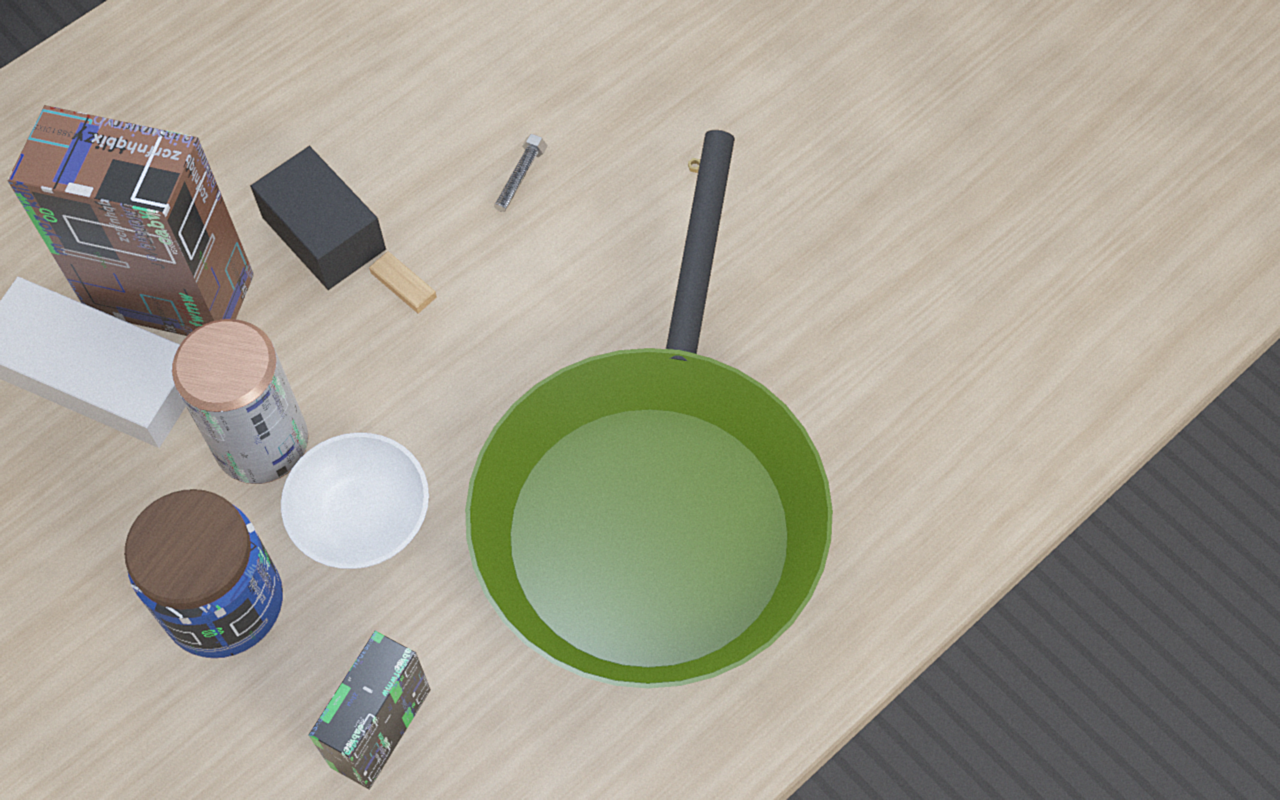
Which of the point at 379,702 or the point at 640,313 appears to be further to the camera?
the point at 640,313

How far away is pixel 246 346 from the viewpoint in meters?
1.092

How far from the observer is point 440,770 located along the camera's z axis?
43.08 inches

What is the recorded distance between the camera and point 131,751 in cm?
110.1

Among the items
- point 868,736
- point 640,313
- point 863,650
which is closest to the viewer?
point 863,650

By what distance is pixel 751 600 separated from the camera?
1139mm

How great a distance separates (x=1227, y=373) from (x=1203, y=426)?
39.70 inches

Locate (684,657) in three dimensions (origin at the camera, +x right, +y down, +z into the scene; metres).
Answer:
(0.029, 0.168, 1.122)

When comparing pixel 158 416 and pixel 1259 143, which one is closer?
pixel 158 416

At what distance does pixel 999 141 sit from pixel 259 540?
626 millimetres

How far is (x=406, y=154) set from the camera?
1303mm

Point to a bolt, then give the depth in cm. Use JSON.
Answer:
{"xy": [521, 169], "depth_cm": 128.2}

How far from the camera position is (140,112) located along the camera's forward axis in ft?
4.338

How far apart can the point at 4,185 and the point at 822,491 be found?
0.657 m

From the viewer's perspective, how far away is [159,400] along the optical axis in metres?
1.174

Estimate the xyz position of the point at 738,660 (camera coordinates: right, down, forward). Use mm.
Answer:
(62, 163, 1080)

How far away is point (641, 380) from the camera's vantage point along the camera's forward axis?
1.188 m

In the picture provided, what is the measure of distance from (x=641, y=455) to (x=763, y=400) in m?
0.093

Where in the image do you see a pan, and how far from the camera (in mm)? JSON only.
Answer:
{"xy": [652, 499], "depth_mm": 1172}
